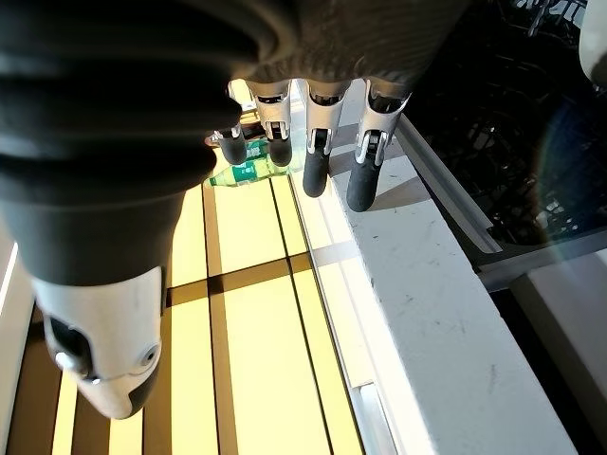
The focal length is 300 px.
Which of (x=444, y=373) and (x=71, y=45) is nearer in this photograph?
(x=71, y=45)

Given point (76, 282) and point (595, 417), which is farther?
point (595, 417)

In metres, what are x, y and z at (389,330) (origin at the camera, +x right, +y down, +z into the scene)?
(0.032, 0.029, 0.096)

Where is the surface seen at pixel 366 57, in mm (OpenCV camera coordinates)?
(18, -44, 72)

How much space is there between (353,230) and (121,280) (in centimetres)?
8.3

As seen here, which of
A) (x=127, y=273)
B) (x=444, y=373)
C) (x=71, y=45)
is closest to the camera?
(x=71, y=45)

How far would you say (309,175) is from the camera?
0.472ft

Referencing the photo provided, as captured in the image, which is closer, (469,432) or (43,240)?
(43,240)

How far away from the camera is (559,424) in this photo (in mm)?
81

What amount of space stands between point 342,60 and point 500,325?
0.293 ft

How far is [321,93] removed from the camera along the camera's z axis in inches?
4.23

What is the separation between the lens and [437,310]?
97mm

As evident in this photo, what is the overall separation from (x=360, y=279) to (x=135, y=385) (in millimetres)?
80

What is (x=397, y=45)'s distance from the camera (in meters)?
0.069

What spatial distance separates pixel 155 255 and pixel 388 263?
0.078 m

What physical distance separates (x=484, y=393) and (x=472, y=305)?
2.6cm

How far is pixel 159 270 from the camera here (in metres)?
0.070

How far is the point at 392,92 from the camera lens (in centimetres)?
9.3

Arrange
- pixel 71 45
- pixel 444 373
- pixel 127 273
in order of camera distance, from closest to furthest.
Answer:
pixel 71 45 → pixel 127 273 → pixel 444 373

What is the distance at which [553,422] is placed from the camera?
0.081m

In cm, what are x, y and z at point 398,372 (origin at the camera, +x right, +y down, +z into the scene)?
(3.3, 4.0, 9.2)

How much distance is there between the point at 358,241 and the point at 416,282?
25mm

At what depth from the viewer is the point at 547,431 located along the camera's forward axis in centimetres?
8.0
